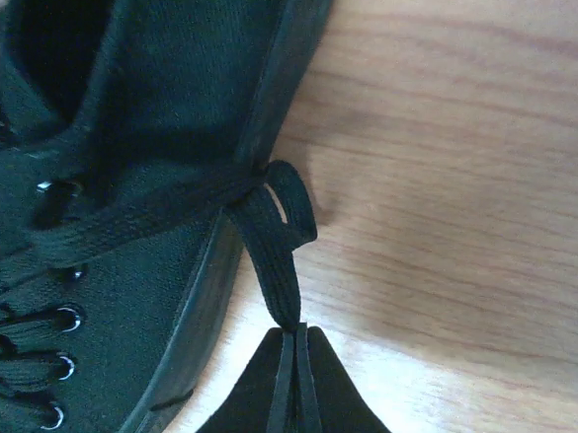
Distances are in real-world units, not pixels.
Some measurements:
**Question:** How distant is point 559,132 from point 292,126?
**Answer:** 3.0 inches

**Question:** Give me the direct distance from point 156,128 to point 261,40.
**Answer:** 1.5 inches

**Question:** Estimate depth: point 292,126.
**Answer:** 5.0 inches

**Question:** What's the range from the camera to point 333,265?
**Answer:** 4.9 inches

**Question:** Work out how far point 6,341 is from the camera's viewpoint.
**Answer:** 4.5 inches

